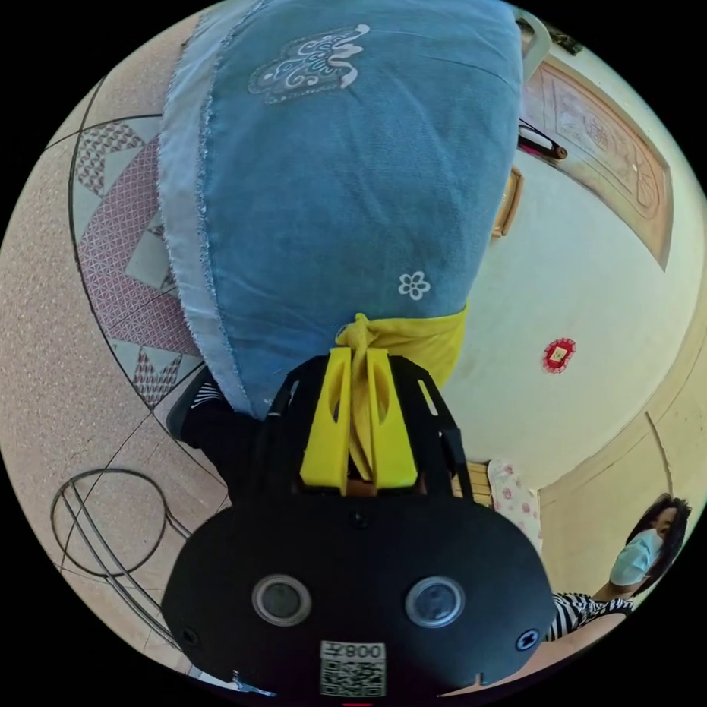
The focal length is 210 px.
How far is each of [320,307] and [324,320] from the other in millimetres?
17

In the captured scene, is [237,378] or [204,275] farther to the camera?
[237,378]

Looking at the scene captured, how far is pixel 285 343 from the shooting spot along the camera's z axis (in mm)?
287

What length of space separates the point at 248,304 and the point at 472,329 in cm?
157.2

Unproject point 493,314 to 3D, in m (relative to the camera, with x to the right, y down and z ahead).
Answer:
(1.003, -0.282, 1.315)

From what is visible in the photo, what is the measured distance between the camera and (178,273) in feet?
0.874

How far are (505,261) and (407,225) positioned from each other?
55.23 inches

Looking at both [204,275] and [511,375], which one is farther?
[511,375]

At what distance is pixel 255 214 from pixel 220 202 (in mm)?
54

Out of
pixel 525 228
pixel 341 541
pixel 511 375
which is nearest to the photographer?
pixel 341 541

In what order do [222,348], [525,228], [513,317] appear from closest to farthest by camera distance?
[222,348]
[525,228]
[513,317]

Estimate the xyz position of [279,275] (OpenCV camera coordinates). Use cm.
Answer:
(-8.1, -8.5, 21.5)

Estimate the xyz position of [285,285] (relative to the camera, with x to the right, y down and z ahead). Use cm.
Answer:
(-7.5, -7.4, 22.2)

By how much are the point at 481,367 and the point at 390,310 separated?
1.739 m

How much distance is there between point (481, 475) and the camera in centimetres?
215.9

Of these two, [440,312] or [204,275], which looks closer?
[440,312]

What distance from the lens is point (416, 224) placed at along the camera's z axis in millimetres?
152

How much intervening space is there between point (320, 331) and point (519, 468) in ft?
11.728

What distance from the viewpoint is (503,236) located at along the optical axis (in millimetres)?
1002

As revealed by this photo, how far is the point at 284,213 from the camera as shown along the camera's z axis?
0.560 feet

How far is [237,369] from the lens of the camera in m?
0.374

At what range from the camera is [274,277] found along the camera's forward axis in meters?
0.219

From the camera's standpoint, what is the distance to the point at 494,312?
130.5cm
